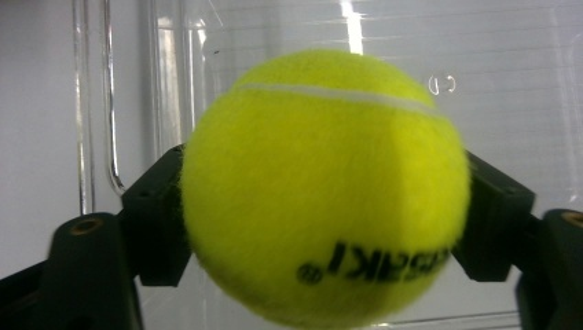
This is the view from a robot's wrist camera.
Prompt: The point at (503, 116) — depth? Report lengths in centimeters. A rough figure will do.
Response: about 16 cm

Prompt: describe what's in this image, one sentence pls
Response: A yellow-green tennis ball sits between two black gripper fingers, with a clear plastic container behind it.

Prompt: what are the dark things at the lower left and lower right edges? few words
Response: Black gripper fingers

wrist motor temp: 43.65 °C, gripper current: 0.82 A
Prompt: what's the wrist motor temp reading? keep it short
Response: 43.65 °C

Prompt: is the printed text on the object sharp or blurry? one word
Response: Blurry

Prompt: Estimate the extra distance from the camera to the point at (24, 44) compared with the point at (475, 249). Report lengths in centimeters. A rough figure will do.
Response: about 8 cm

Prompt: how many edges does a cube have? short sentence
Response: A cube has 12 edges.

